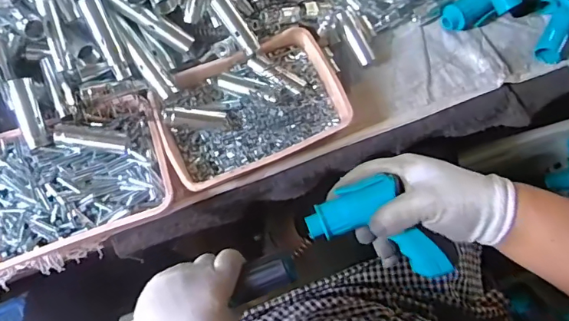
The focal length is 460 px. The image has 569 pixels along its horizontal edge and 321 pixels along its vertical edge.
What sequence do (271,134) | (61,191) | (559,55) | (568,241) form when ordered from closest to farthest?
(568,241) → (61,191) → (271,134) → (559,55)

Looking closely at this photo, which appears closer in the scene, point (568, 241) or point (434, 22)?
point (568, 241)

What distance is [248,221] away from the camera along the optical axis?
100.0 cm

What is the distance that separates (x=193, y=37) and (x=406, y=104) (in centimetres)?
26.5

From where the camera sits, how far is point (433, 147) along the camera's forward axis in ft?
2.263

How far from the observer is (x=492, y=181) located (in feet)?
1.289

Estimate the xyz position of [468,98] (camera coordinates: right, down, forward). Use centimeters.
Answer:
(22.4, -7.5, 56.1)

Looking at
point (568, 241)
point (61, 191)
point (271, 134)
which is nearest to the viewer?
point (568, 241)

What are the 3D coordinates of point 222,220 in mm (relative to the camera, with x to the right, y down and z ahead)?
(-73, 71, 542)

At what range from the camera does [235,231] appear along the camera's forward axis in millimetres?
999

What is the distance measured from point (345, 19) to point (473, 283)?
393mm

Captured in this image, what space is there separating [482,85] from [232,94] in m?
0.306

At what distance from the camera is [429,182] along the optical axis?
0.390 meters

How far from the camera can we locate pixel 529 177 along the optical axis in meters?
1.051

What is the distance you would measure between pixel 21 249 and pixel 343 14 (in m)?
0.441

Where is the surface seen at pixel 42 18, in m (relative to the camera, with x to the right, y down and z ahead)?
(-0.241, -0.142, 0.459)

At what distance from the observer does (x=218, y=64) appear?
518mm

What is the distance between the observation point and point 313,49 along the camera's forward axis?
535 mm

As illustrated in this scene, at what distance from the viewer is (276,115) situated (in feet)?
1.733

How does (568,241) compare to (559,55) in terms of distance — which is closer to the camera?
(568,241)

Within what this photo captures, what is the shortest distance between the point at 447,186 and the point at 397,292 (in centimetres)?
26.1

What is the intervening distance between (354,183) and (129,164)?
242mm

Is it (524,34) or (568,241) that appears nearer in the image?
(568,241)
